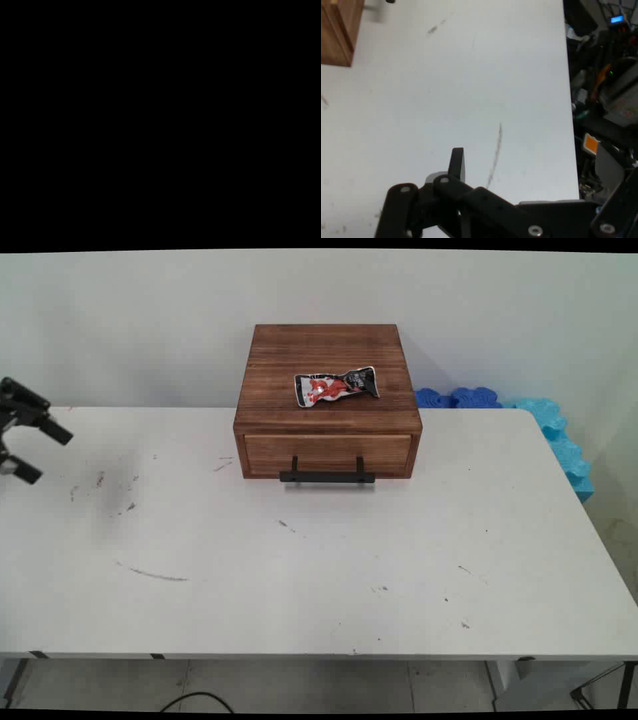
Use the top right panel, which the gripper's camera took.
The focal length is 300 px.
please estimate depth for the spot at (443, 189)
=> 0.128 m
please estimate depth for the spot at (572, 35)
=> 1.188 m
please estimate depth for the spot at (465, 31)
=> 0.512 m
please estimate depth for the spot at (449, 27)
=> 0.508 m
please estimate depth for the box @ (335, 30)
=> 0.370 m
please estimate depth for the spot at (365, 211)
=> 0.377 m
